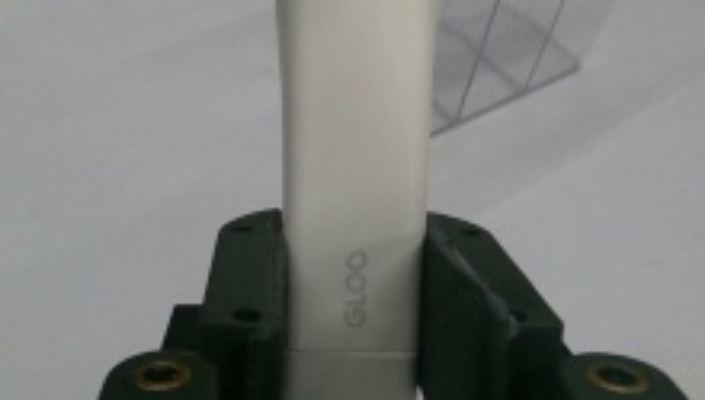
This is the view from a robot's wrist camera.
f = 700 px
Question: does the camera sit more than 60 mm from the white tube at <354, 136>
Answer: yes

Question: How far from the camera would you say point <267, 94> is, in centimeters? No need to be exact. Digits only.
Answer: 31

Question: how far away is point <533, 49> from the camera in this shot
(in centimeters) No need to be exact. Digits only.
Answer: 30

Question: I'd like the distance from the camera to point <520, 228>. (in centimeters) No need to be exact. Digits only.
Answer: 27

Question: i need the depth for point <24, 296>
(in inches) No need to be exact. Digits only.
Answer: 9

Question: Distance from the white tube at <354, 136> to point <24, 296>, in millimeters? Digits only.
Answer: 178

